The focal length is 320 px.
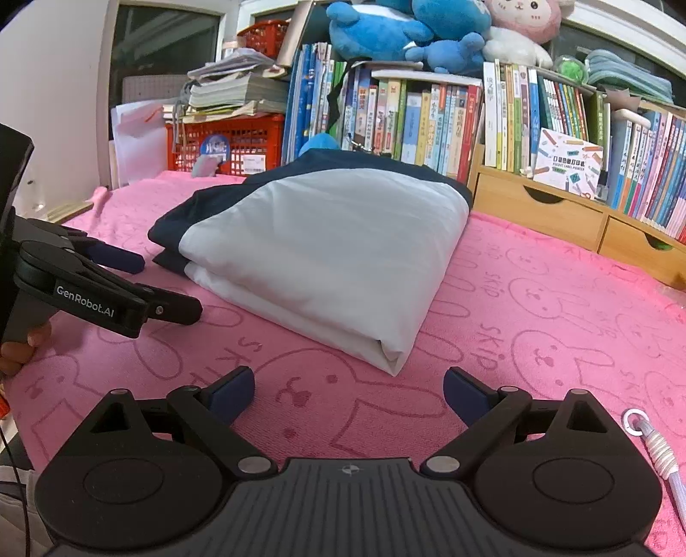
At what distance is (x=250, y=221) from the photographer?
22.7 cm

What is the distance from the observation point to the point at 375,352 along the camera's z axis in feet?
0.569

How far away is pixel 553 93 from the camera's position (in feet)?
1.298

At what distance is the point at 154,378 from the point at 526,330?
0.258 m

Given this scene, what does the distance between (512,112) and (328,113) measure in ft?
1.092

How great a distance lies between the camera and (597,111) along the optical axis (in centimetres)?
36.3

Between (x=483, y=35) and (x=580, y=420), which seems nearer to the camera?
(x=580, y=420)

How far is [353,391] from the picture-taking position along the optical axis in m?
0.163

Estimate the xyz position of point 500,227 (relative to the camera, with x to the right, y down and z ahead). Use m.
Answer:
(0.235, -0.109, 0.455)

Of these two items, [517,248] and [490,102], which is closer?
[517,248]

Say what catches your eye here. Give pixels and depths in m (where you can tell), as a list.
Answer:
- ring (627,423)
- garment (335,253): 0.206 m

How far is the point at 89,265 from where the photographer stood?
5.39 inches

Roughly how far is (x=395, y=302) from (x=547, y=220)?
405mm

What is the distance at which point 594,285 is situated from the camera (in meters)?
0.316

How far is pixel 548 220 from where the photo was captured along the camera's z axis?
1.423ft

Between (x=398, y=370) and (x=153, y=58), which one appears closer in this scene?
(x=398, y=370)

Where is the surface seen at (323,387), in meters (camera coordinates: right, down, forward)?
(-0.014, 0.047, 0.163)

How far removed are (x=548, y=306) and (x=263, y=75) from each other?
612 millimetres
